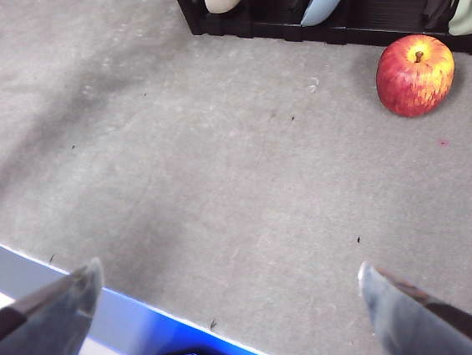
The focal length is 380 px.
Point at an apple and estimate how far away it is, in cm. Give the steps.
Position in the image: (416, 74)
Edge pixels: (415, 34), (415, 116)
Size in the image = 116 - 34 = 82 px
Real size: about 7.7 cm
Distance = focal length * real size / size in the image = 380 * 7.7 / 82 = 35.7 cm
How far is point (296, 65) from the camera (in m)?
0.472
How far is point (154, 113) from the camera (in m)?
0.502
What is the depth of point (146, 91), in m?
0.525
